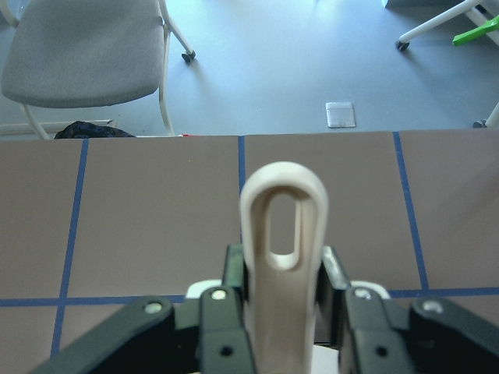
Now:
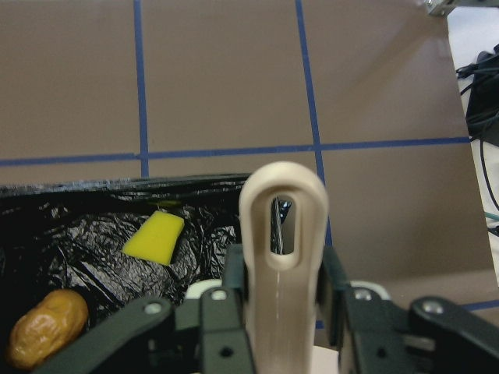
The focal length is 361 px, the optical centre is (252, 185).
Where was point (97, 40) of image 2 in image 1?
[202, 173]
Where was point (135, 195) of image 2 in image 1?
hidden
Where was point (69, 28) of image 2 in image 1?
[178, 162]
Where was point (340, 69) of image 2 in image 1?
[445, 206]
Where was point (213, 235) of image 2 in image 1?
out of view
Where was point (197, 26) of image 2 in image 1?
[297, 160]
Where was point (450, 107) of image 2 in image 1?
out of view
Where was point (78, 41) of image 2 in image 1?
[185, 174]
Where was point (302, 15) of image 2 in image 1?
[401, 148]
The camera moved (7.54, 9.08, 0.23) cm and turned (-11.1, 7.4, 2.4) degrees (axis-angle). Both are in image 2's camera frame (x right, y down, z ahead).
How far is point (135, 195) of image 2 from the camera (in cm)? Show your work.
Same point in image 1: hidden, so can't triangulate
Estimated depth ≈ 39.3 cm
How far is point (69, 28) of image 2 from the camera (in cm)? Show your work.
Same point in image 1: (178, 162)
Lens distortion: small
Corrected for the turn = (178, 162) rotated by (11.1, -7.4, -2.4) degrees = (122, 92)
Parallax in y = 92 - 28 = 64 px
Pixels from centre = 92 - 185 = -93 px
Depth = (focal length × move down - pixels from centre × move ahead) / parallax = (361 × 9.08 - (-93) × 0.23) / 64 = (3277.88 - (-21.39)) / 64 = 3299.27 / 64 = 51.6 cm
